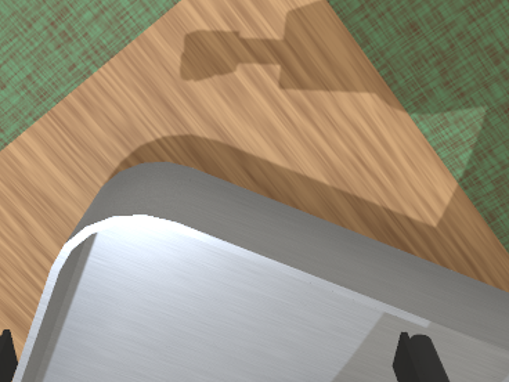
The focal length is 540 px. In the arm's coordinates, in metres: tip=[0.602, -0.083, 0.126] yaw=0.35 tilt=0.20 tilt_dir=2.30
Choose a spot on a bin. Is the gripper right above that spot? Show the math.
Bin: at (263, 338)
Spot straight below the gripper: (228, 149)
Gap right in the image ≈ 0.022 m
Gap up in the image ≈ -0.111 m
Image right, in the arm's axes = (cos(yaw), sin(yaw)) = (cos(0.35), sin(0.35)) = (0.939, 0.343)
Image up, in the arm's axes = (-sin(yaw), cos(yaw)) = (-0.343, 0.939)
Move = gap right · image right + gap up · image up = 0.022 · (0.939, 0.343) + (-0.111) · (-0.343, 0.939) = (0.059, -0.097) m
Goal = tip + move = (0.602, -0.083) + (0.059, -0.097) = (0.661, -0.180) m
Distance to move = √(0.059² + (-0.097)²) = 0.114 m
Lined up (within 0.02 m)? 0.114 ≥ 0.02, so no
